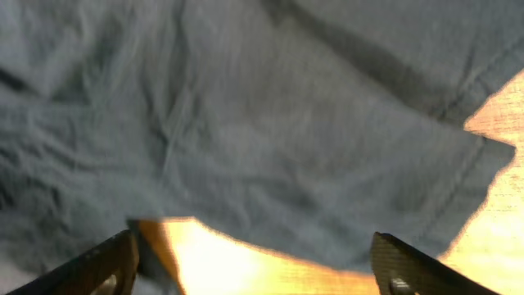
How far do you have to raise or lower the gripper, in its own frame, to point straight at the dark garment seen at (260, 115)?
Up 25 millimetres.
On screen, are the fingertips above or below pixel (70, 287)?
Above.
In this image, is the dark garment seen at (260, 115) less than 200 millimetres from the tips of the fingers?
Yes.
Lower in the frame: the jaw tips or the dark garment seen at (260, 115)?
The jaw tips.
